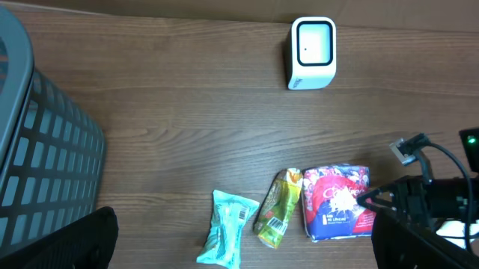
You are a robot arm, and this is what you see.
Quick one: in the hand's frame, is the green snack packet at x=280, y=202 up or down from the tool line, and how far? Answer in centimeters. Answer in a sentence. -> Move the gripper 22.3 cm down.
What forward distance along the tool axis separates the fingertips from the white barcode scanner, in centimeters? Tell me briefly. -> Roughly 42.1 cm.
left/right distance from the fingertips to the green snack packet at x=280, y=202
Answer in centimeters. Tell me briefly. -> Close to 6.8 cm right.
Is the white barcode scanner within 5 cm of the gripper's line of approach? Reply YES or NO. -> NO
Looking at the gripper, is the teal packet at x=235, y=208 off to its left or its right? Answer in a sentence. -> The answer is left.
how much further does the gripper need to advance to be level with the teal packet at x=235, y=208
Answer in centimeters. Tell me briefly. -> 26.0 cm ahead.
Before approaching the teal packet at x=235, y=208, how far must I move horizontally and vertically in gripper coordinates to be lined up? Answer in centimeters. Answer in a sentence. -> You'd move 1.1 cm left and 23.4 cm down.
